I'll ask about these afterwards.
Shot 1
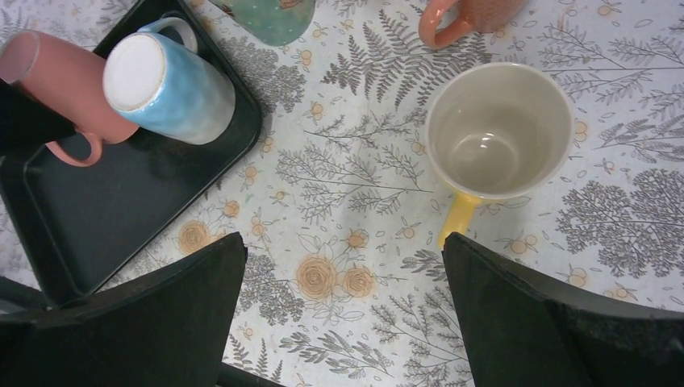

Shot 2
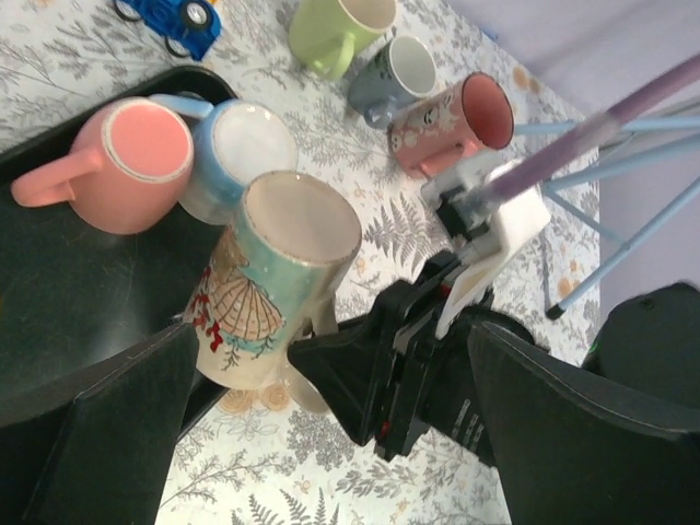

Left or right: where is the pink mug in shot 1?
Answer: left
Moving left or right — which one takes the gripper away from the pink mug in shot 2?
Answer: left
